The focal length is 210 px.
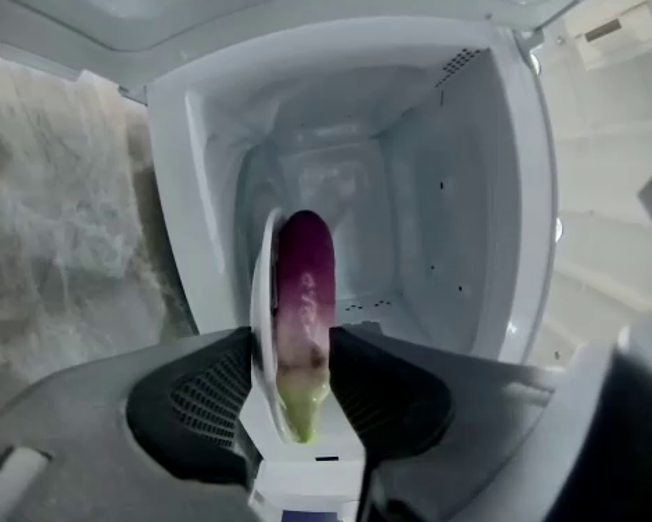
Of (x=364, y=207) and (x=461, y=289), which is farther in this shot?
(x=364, y=207)

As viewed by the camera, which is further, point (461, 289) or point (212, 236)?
point (461, 289)

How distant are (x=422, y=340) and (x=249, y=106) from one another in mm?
326

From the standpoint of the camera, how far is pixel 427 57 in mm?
85

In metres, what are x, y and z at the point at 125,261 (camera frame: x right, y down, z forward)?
(-0.102, 0.004, 0.080)

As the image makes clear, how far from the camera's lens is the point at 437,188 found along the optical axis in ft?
0.725

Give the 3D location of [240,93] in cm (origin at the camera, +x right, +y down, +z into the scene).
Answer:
(-5.0, -10.2, 9.7)

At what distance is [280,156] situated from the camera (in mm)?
311

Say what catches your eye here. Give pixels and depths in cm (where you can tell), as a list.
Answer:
- cavity wall [440,196]: 22.0 cm
- purple eggplant [304,286]

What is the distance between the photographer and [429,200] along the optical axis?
0.249m

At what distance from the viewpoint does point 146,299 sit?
0.092 meters

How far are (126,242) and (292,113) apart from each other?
0.651ft

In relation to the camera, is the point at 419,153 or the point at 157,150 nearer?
the point at 157,150

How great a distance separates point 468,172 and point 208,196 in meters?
0.191

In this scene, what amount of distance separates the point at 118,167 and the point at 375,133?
1.091 ft

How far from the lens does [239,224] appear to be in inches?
4.95

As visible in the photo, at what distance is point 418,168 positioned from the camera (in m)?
0.246

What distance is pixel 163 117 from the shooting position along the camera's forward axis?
2.90 inches
